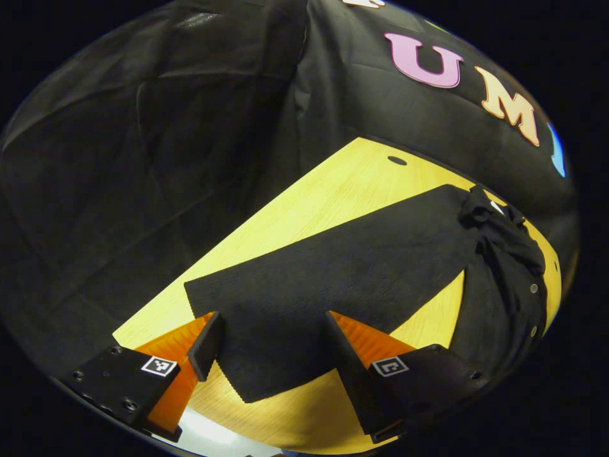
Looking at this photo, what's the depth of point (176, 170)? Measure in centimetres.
Around 31.9 cm
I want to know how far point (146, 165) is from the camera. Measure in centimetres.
Around 25.2 cm
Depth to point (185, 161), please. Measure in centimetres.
Around 33.1 cm
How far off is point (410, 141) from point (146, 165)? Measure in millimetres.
Around 805 mm
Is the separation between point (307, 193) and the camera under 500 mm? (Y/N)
Y
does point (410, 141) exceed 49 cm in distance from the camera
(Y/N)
Y
